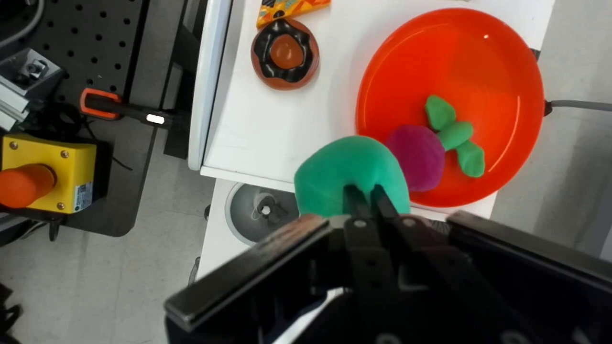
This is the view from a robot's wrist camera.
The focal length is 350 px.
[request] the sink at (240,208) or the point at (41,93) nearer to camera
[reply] the point at (41,93)
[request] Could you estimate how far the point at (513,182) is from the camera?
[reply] 128.5 centimeters
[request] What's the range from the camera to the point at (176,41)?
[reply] 40.6 centimeters
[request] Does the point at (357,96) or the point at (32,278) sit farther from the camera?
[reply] the point at (32,278)
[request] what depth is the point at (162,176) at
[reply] 111.9 centimeters
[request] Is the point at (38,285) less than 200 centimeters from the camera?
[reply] yes
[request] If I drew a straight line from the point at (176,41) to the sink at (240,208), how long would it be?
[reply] 41.1 centimeters
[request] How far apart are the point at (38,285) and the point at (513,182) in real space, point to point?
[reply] 165.7 centimeters
